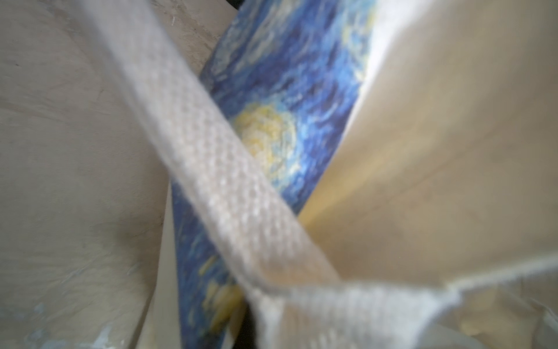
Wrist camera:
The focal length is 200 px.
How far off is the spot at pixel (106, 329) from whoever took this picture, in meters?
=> 0.120
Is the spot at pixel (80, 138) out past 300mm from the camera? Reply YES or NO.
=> NO
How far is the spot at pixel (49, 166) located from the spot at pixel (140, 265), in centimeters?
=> 8.0
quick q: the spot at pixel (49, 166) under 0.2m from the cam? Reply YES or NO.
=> YES
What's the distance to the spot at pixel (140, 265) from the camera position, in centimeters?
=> 13.8
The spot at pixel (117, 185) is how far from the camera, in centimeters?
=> 13.9
